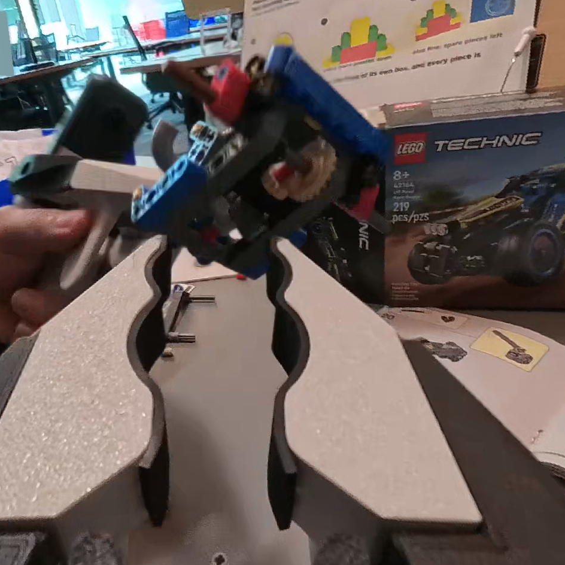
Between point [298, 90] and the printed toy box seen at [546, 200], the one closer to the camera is point [298, 90].
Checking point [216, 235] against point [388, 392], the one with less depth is point [388, 392].
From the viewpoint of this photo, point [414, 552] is 6.2 centimeters away.
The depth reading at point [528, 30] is 39.3 centimeters.
